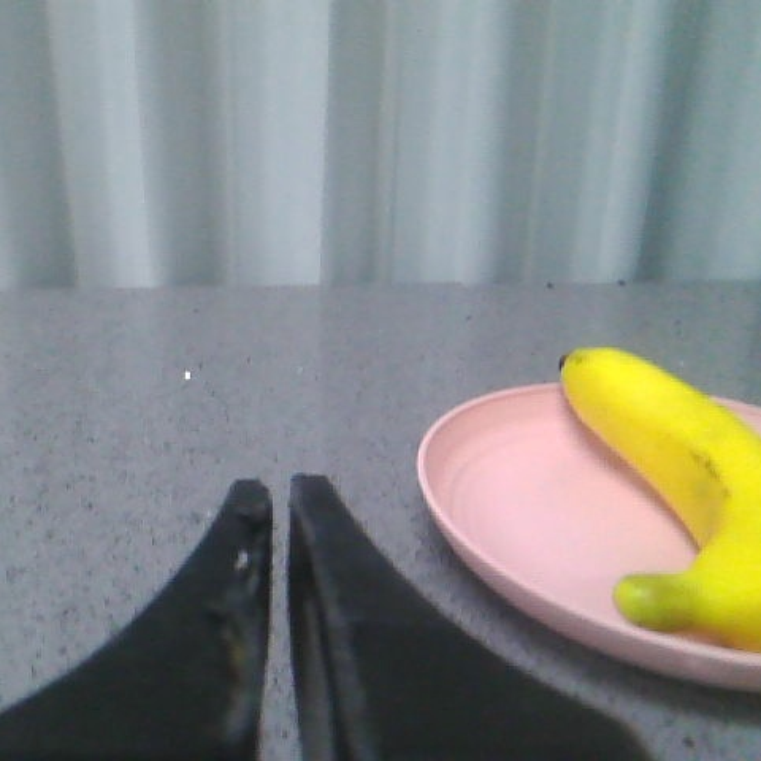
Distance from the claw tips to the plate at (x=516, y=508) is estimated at 25.9 centimetres.
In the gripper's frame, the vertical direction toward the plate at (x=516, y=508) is down.
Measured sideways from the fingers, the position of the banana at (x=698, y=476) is 16.7 centimetres to the right.
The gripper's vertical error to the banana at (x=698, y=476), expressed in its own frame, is 8.3 centimetres down.
